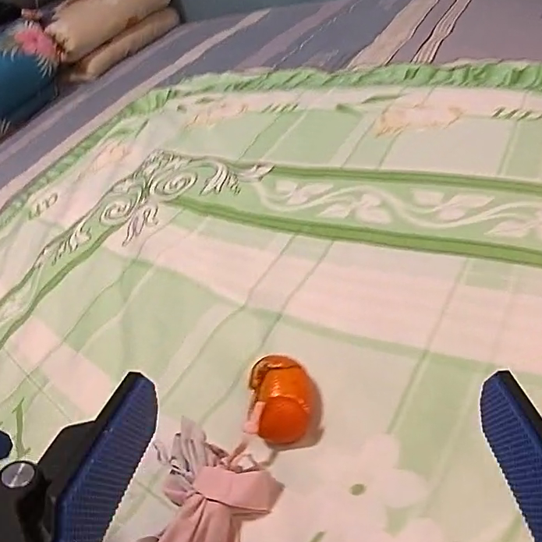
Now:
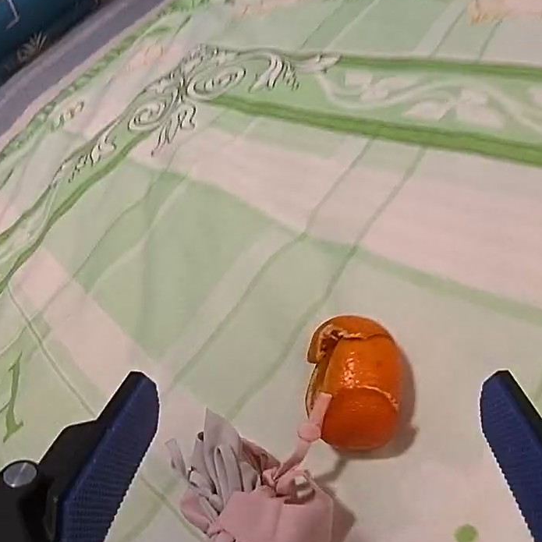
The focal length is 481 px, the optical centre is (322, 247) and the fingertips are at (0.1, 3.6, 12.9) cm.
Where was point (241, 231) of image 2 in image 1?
[197, 305]
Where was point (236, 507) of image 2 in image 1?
[204, 476]
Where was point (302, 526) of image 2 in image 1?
[249, 487]
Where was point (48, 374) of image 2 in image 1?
[50, 412]
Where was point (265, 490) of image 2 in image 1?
[222, 466]
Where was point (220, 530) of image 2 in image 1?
[193, 492]
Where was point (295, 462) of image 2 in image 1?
[241, 448]
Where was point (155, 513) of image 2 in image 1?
[141, 503]
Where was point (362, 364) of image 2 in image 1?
[283, 383]
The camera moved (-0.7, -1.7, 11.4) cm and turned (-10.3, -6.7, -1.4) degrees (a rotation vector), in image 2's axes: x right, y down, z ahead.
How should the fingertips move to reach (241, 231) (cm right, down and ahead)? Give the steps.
Match in image 1: (197, 305)
Lens distortion: too large to triangulate
Depth ≈ 32.0 cm
Right of the camera = (x - centre x) × depth / focal length = (241 - 322) × 32.0 / 481 = -5.4 cm
Down from the camera = (y - centre y) × depth / focal length = (231 - 247) × 32.0 / 481 = -1.1 cm
From the fingertips = (right, down, depth) - fingertips = (-5.4, -1.1, 32.0) - (0.1, 3.6, 12.9) = (-5.5, -4.7, 19.1) cm
Between the fingers? no
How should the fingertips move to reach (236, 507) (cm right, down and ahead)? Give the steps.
Match in image 1: (204, 476)
Lens distortion: large, but it has little effect on this depth
Without the rotation = (204, 476) rotated by (10.3, 6.7, 1.4) degrees = (264, 372)
Parallax in y = 372 - 507 = -135 px
Pixels from centre = 372 - 247 = 125 px
Depth = (focal length × move down - pixels from centre × move ahead) / parallax = (481 × (-1.7) - 125 × 11.4) / (-135) = (-817.7 - 1425) / (-135) = -2242.7 / (-135) = 16.6 cm
Right of the camera ≈ -3.4 cm
Down from the camera ≈ 10.2 cm
From the fingertips = (right, down, depth) - fingertips = (-3.4, 10.2, 16.6) - (0.1, 3.6, 12.9) = (-3.5, 6.6, 3.7) cm
Between the fingers? no
